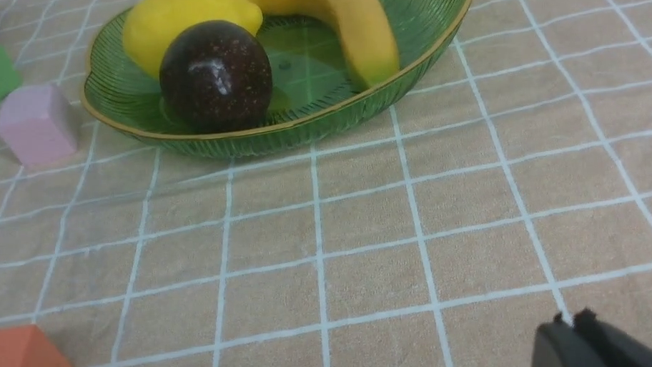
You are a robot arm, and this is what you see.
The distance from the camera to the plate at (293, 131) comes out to 334 millimeters.
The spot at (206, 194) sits 357 millimeters from the camera.
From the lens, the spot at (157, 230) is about 345 millimeters away.
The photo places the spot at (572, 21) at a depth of 397 millimeters.
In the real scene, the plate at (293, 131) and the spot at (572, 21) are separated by 190 millimeters, point to point.
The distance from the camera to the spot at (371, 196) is 326 millimeters.
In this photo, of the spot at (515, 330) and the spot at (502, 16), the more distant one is the spot at (502, 16).
